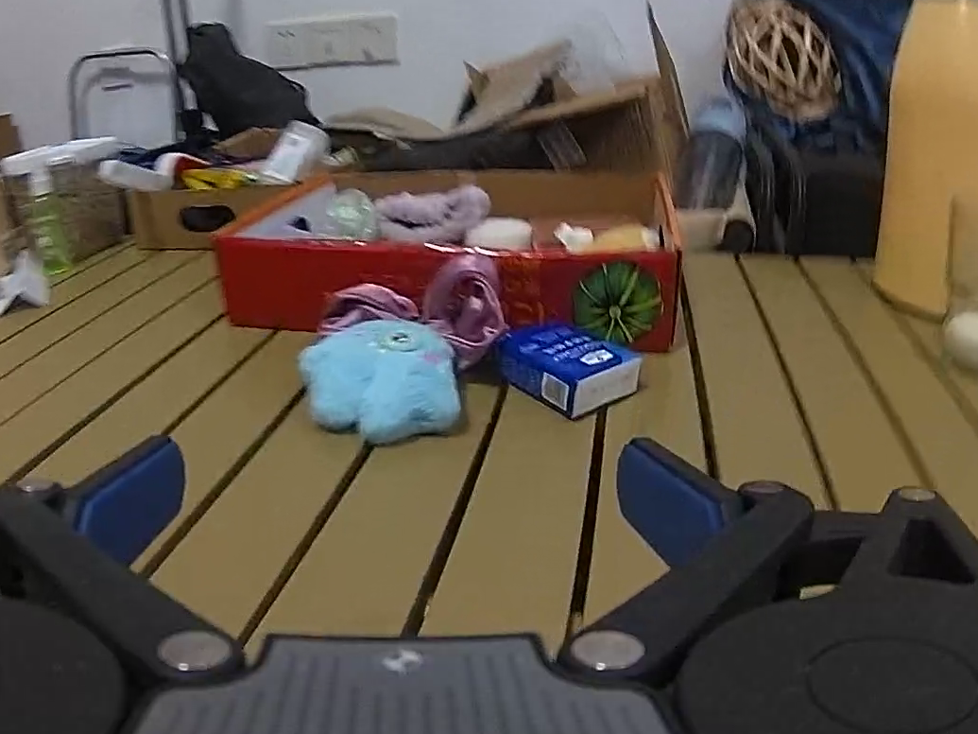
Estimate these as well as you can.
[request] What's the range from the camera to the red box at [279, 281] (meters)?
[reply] 0.491 m
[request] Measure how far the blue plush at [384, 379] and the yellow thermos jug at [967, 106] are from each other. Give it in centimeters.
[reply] 44.9 cm
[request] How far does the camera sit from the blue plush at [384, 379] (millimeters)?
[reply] 367 mm
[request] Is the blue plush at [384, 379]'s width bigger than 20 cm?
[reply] no
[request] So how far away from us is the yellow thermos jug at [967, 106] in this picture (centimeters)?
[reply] 37.2 cm
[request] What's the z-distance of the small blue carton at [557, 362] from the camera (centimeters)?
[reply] 37.4 cm
